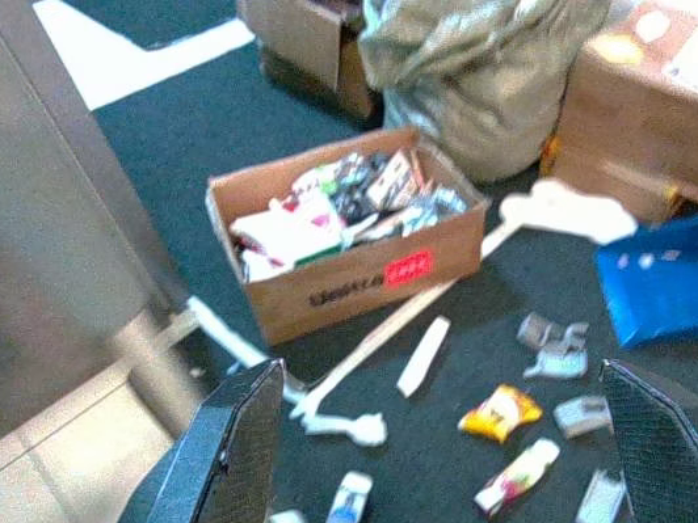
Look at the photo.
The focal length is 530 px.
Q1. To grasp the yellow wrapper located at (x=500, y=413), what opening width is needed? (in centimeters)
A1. 6.5

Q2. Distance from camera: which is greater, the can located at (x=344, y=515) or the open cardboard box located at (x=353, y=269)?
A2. open cardboard box

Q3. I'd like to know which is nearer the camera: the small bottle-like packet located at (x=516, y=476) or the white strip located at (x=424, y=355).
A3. small bottle-like packet

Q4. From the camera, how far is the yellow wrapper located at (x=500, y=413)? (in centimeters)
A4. 87.0

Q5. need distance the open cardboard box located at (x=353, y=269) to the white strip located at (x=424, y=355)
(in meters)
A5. 0.203

